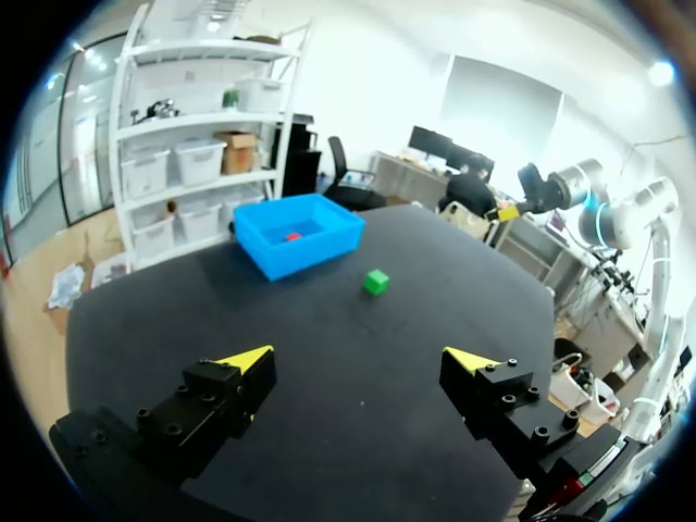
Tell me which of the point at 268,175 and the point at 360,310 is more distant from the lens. For the point at 268,175 versus the point at 360,310, the deeper object is the point at 268,175.
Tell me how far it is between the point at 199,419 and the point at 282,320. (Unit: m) The 3D distance between the point at 199,419 and the point at 282,320 comes to 0.28 m.
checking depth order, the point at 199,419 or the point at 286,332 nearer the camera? Between the point at 199,419 and the point at 286,332, the lens is nearest to the point at 199,419.
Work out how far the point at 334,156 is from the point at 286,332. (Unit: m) The point at 286,332 lies at a distance from the point at 334,156 of about 1.58 m.
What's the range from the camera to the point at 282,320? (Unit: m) From the lens, the point at 282,320 is about 0.31 m away.
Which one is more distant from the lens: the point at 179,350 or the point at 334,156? Between the point at 179,350 and the point at 334,156, the greater distance from the camera belongs to the point at 334,156.
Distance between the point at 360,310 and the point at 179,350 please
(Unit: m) A straight line from the point at 360,310 to the point at 179,350 would be 0.28 m long.
